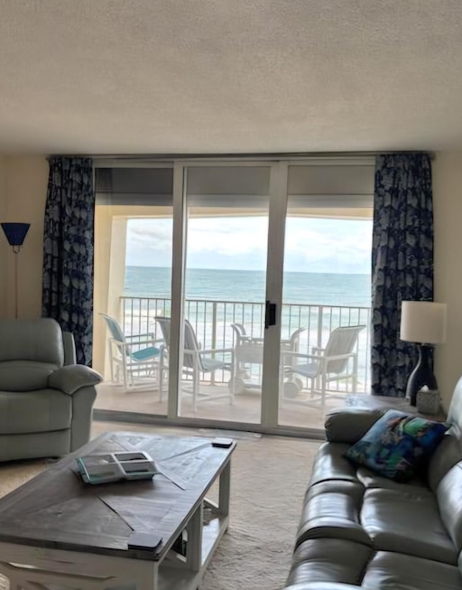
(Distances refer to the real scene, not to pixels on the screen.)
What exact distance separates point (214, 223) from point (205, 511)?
2.65 metres

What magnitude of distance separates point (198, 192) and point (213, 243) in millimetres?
452

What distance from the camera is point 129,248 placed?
517 centimetres

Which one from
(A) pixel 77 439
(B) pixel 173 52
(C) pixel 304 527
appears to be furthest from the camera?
(A) pixel 77 439

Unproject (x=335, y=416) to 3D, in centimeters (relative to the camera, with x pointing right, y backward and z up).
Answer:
(56, -307, -66)

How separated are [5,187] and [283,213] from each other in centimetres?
252

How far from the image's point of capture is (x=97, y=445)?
2.82m

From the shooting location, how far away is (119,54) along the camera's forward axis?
2595mm

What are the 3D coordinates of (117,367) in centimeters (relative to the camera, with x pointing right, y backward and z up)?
(-104, -530, -67)

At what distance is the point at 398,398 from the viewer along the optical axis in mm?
3814

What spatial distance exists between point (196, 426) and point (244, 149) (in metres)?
2.33

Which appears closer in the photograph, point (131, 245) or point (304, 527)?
point (304, 527)

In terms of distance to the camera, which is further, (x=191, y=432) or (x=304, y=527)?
(x=191, y=432)

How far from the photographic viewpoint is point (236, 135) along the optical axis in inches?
161

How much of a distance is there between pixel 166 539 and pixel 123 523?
0.66 feet

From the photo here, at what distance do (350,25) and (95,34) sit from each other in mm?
1016

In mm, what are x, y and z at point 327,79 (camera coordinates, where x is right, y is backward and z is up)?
(471, -2865, 1049)

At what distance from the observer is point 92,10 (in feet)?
7.15

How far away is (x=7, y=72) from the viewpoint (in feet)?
9.54

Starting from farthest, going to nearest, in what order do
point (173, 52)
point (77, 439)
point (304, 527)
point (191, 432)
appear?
1. point (191, 432)
2. point (77, 439)
3. point (173, 52)
4. point (304, 527)

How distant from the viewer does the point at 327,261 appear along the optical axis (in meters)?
4.80

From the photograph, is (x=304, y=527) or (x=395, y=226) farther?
(x=395, y=226)

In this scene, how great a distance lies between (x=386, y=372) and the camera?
178 inches
